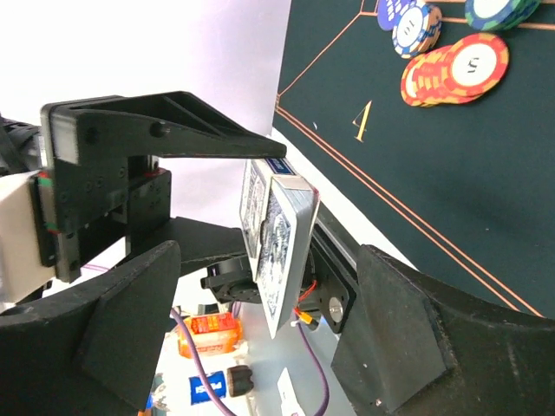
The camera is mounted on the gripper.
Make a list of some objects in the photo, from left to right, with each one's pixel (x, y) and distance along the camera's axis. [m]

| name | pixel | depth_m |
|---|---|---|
| orange bottle | [215, 334] | 0.832 |
| blue white poker chip | [417, 25] | 0.264 |

